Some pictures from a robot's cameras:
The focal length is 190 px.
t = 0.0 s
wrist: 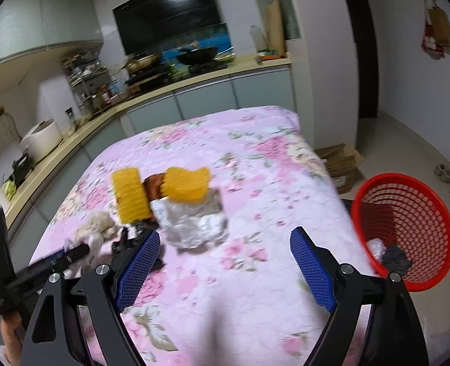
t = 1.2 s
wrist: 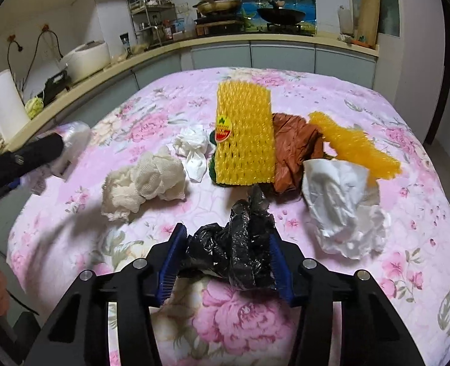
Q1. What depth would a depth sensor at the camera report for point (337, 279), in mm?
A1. 66mm

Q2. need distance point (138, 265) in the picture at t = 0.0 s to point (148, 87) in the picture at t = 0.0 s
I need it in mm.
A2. 1439mm

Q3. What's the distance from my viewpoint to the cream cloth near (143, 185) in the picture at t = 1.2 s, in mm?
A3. 149mm

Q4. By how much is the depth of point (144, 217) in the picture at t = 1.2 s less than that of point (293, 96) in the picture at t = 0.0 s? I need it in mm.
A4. 926mm

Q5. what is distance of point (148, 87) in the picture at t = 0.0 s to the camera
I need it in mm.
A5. 1197mm

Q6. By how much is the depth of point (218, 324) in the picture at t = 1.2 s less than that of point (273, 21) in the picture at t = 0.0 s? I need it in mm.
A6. 759mm

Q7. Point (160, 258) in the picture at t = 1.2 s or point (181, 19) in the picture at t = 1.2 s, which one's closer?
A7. Point (160, 258) in the picture at t = 1.2 s

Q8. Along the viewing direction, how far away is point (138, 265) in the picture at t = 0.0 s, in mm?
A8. 82mm

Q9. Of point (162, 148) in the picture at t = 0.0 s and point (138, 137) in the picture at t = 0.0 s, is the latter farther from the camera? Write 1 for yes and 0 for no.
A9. 1

